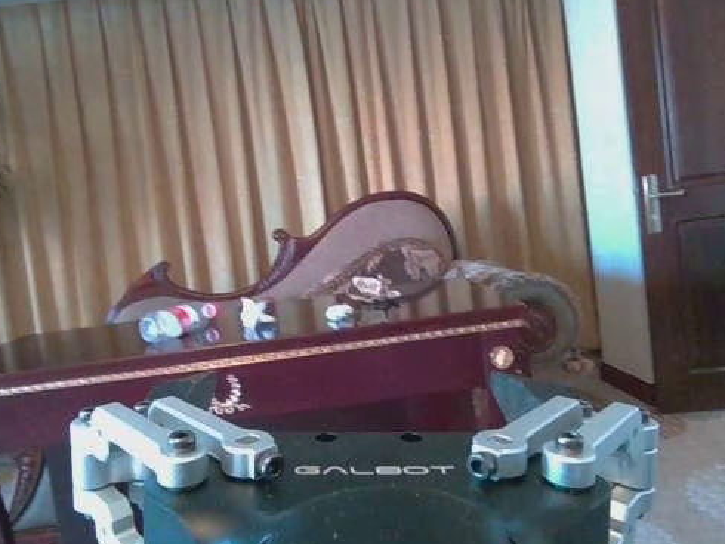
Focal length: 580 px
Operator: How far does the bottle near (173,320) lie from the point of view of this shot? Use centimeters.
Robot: 117.8 cm.
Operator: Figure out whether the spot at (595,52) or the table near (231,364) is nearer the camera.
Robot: The table near (231,364).
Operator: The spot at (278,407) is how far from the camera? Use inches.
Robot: 43.6 in.
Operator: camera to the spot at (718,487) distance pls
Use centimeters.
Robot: 193.6 cm.
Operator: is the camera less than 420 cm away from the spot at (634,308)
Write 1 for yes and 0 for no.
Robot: 1
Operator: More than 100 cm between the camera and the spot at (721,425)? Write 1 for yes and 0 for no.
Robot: 1
